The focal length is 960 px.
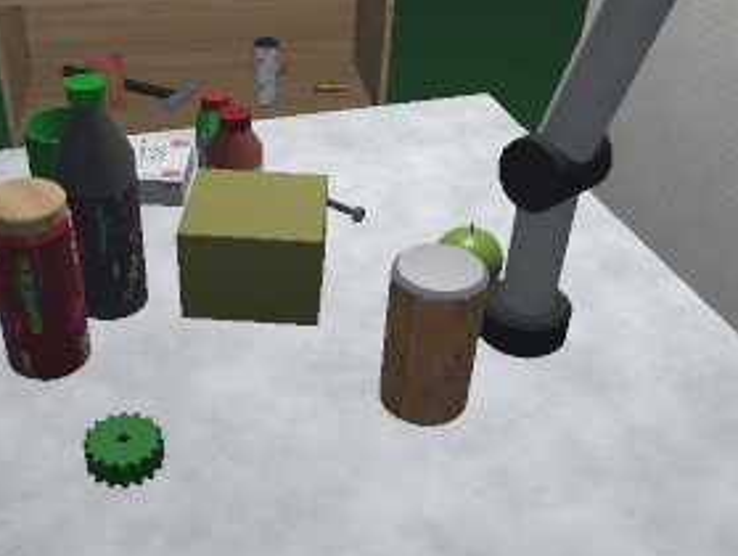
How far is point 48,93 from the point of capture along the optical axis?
2.04m

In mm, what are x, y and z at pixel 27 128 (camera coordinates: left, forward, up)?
(303, 832, 134)

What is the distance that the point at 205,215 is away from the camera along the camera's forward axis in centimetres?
77.1

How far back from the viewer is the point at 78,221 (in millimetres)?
731

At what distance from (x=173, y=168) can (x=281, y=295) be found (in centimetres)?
24.0

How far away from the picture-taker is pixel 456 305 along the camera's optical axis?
642 mm

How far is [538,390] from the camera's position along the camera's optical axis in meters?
0.75

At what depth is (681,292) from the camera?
2.858ft

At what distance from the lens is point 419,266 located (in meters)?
0.66

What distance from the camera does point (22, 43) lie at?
201.2 cm

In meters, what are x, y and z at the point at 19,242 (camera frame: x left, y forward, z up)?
(0.241, 0.641, 0.025)

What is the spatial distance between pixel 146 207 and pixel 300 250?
0.822ft

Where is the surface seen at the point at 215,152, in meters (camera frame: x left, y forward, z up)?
(0.139, 0.860, 0.113)

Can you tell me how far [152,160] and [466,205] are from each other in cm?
31.8

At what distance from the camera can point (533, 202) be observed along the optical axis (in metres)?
0.71
